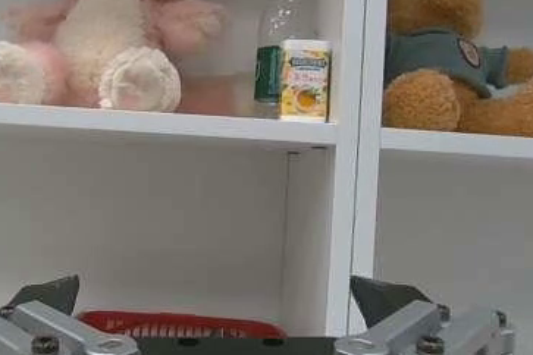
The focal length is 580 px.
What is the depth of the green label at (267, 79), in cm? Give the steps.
True size ≈ 5.6 cm
Edge pixels: (267, 47), (267, 101)
Size in pixels = 101 - 47 = 54 px
Distance = focal length × true size / size in pixels = 580 × 5.6 / 54 = 60.1 cm
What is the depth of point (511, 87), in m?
0.696
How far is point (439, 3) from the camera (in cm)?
62.5
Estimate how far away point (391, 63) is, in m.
0.633
